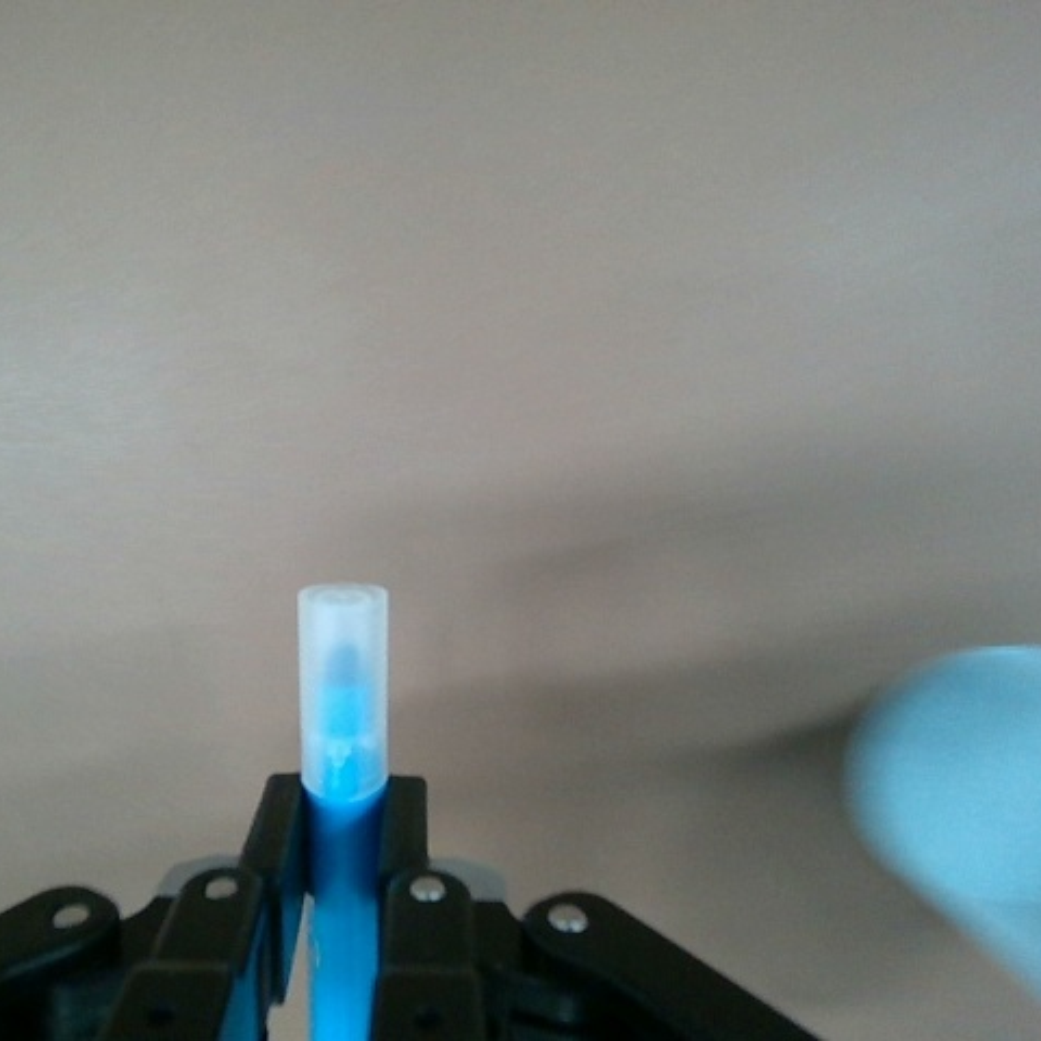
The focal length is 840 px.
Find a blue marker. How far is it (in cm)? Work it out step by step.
Pixel: (341, 617)
Opposite edges: (311, 812), (378, 812)
Apparent size = 378 − 311 = 67 px
Real size ≈ 1.2 cm
Distance = focal length × real size / apparent size = 840 × 1.2 / 67 = 15.0 cm
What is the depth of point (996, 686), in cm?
24.9
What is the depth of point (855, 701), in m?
0.256
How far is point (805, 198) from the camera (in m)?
0.243
